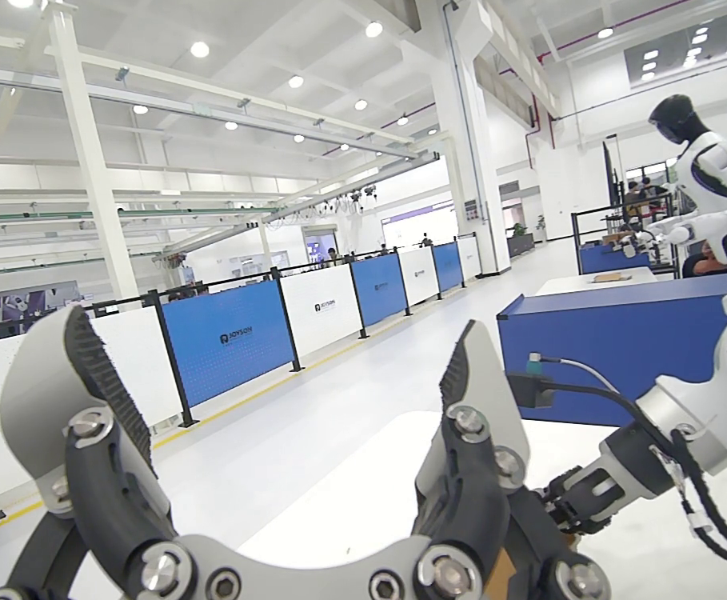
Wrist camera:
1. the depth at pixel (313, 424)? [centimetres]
250.8
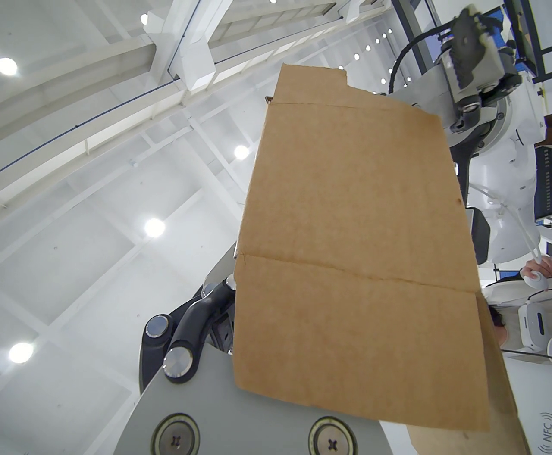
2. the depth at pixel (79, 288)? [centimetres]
284.5
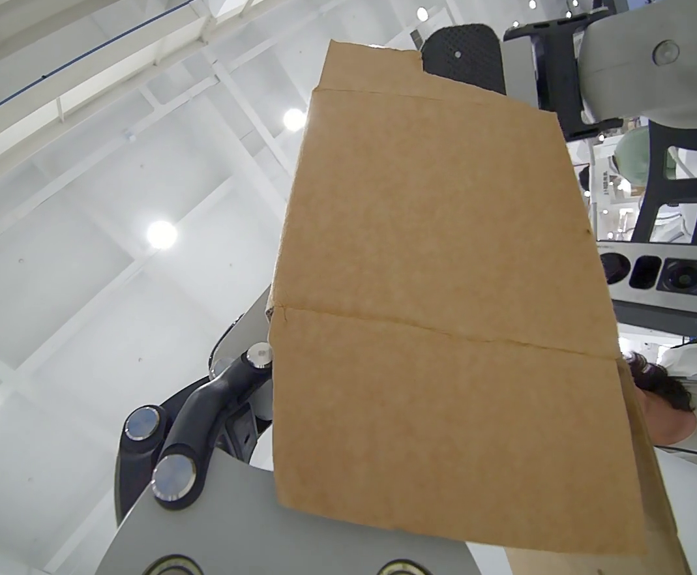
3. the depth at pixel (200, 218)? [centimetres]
332.2
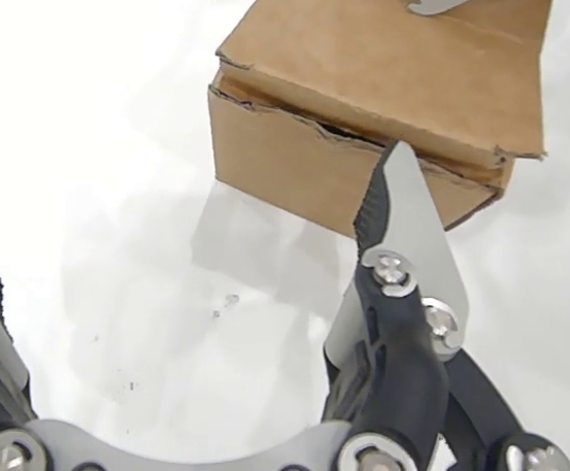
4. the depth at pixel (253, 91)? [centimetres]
14.2
